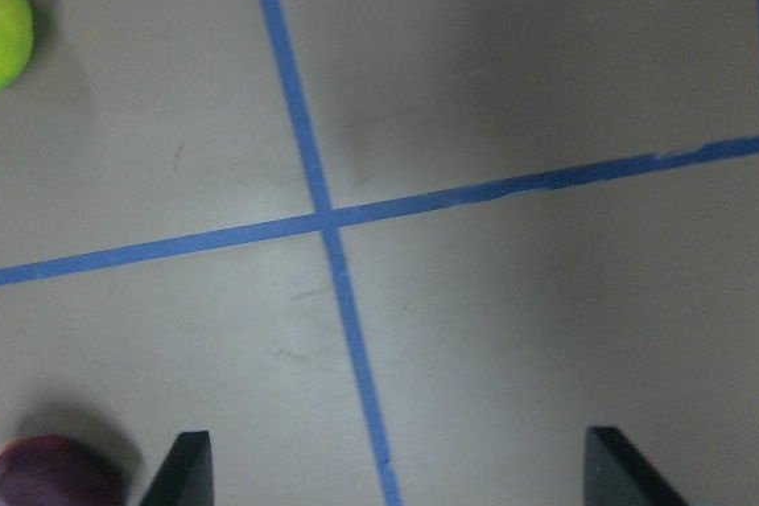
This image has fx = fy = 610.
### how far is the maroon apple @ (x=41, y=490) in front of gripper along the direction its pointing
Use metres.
0.15 m

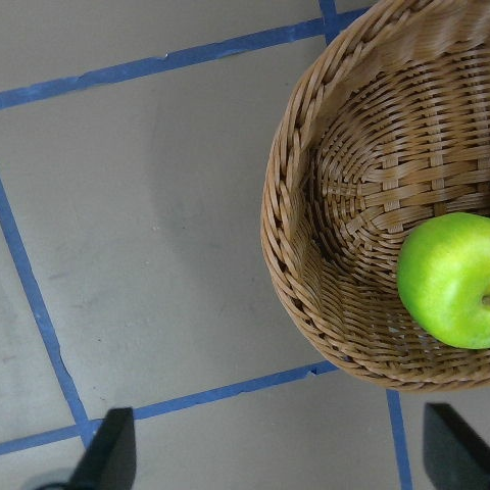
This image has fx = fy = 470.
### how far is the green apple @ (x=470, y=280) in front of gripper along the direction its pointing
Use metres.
0.12 m

